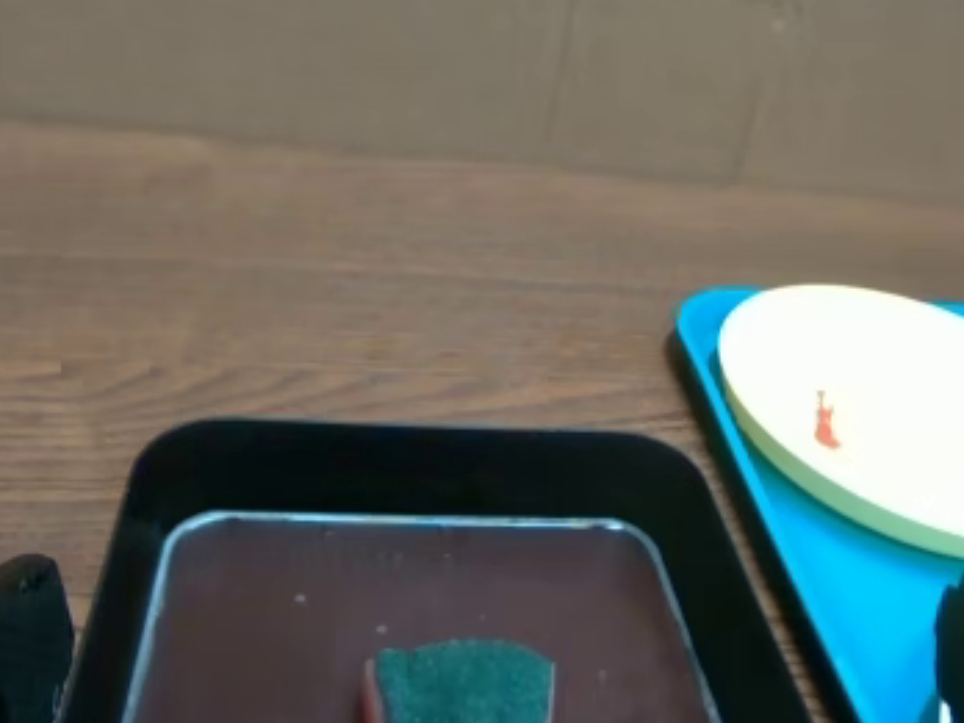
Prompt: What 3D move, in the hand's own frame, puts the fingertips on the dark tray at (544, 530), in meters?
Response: right by 0.013 m, down by 0.152 m, forward by 0.186 m

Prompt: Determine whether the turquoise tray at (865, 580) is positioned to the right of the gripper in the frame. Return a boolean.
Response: true

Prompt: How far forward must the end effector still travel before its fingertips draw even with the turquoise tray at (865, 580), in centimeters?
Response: 18.1 cm

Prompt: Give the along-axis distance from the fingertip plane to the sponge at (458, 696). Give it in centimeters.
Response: 9.5 cm

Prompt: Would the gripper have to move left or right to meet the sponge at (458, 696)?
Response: left

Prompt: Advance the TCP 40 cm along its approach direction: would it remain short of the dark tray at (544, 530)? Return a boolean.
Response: false

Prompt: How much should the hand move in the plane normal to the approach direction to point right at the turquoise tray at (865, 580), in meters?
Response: right by 0.133 m, down by 0.173 m

